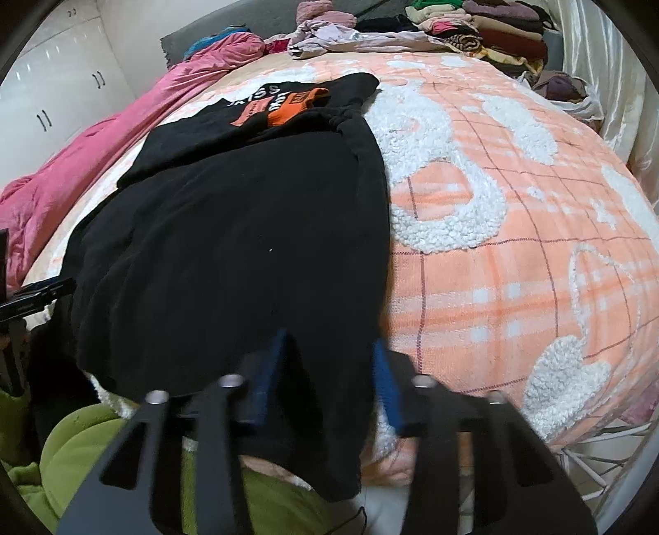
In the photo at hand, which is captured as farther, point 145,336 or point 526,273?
point 145,336

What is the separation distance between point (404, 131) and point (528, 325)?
0.179 meters

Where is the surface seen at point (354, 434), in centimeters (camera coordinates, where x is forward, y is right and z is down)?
(9.4, 1.1, 7.2)

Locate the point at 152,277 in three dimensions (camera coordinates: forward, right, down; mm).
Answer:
(155, -130, 5)

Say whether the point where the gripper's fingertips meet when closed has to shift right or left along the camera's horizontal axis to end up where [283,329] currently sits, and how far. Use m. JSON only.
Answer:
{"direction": "left", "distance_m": 0.023}

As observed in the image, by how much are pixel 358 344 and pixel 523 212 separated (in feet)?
0.441

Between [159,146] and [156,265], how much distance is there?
253 millimetres

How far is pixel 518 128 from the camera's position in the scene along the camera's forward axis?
185mm

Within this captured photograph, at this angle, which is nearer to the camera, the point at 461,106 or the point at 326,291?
the point at 326,291

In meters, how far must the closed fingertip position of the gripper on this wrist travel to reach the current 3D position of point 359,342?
0.023

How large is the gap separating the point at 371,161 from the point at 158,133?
1.293 feet

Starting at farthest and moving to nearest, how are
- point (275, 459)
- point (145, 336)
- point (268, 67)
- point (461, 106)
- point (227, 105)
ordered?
1. point (268, 67)
2. point (227, 105)
3. point (461, 106)
4. point (145, 336)
5. point (275, 459)

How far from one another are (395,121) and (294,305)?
0.193 meters

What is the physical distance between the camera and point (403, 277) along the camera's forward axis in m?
0.128

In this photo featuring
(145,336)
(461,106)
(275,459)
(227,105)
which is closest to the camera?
(275,459)

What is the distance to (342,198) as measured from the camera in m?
0.153

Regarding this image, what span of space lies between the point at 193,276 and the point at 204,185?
0.094 metres

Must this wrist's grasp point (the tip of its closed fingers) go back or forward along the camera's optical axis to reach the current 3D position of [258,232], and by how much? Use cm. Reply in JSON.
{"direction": "forward", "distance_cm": 2.7}

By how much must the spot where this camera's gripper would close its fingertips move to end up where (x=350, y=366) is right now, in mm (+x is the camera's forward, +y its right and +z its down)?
(-23, 9, 6)

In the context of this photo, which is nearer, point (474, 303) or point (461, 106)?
point (474, 303)

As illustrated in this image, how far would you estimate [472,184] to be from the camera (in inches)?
5.74

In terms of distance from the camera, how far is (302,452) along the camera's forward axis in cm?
9.4

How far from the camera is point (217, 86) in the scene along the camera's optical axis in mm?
746

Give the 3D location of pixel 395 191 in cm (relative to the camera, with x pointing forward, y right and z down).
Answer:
(15.6, 4.4, -5.2)

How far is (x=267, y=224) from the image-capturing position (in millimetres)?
158

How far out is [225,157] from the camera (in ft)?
0.724

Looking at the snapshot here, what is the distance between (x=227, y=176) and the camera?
0.195 m
